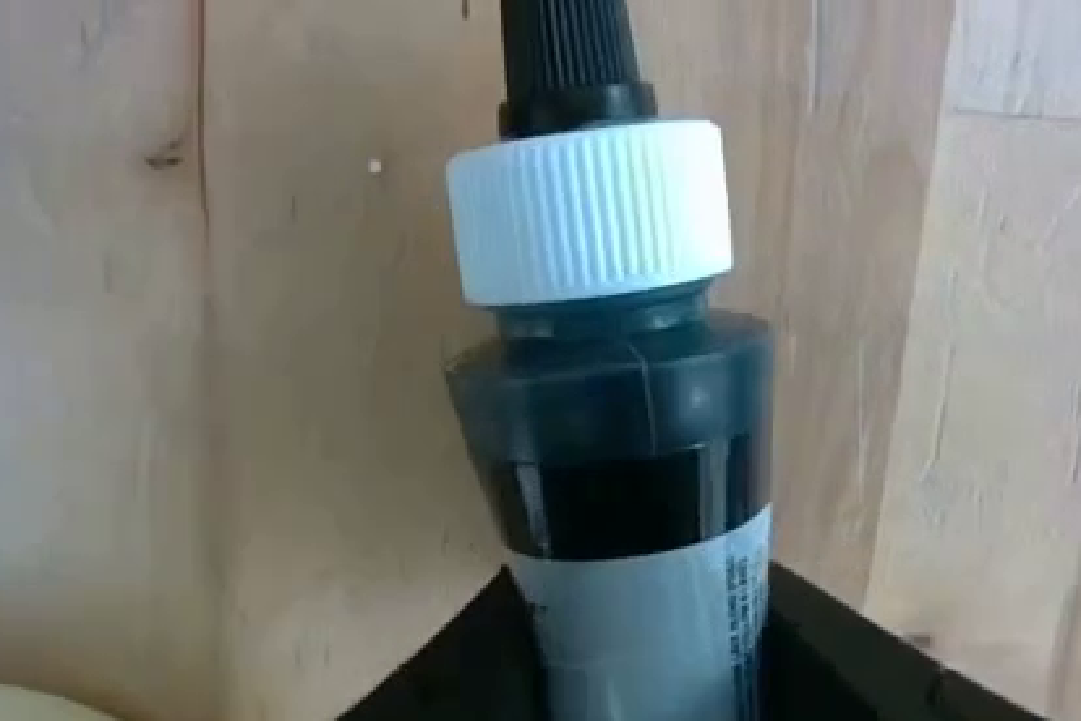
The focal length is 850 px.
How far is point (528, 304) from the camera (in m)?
0.080
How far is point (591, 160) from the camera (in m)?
0.074
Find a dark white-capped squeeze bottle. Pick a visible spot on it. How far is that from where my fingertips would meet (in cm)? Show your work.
Where the fingertips would meet: at (664, 609), depth ~ 10.9 cm
Dark white-capped squeeze bottle: at (612, 400), depth ~ 7.7 cm
Ahead = object depth - fingertip depth = 7.7 - 10.9 = -3.2 cm
Right of the fingertips ~ -0.8 cm
Down from the fingertips ~ -2.4 cm
Distance = sqrt(ahead**2 + right**2 + down**2) = sqrt((-3.2)**2 + (-0.8)**2 + (-2.4)**2) = 4.1 cm
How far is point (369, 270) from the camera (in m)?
0.109
